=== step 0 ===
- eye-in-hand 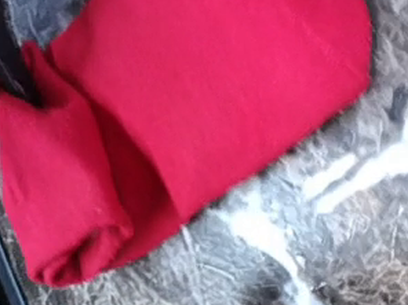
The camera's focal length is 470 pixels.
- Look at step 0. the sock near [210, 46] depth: 5 in
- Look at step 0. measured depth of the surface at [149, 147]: 5 in
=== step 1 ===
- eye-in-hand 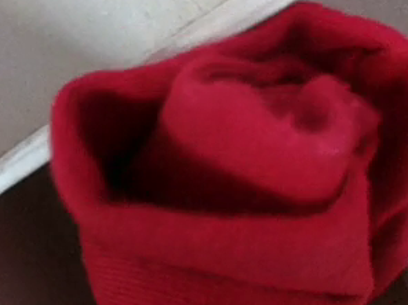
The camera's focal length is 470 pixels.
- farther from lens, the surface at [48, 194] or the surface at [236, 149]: the surface at [48, 194]
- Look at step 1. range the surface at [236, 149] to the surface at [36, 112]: 3 in
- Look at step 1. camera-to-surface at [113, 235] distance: 2 in
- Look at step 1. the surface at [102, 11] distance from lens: 4 in
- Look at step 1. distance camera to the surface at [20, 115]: 4 in
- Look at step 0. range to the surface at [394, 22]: 4 in
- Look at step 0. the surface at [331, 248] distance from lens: 4 in
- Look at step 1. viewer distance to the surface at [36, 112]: 4 in
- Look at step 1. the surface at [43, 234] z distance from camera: 4 in
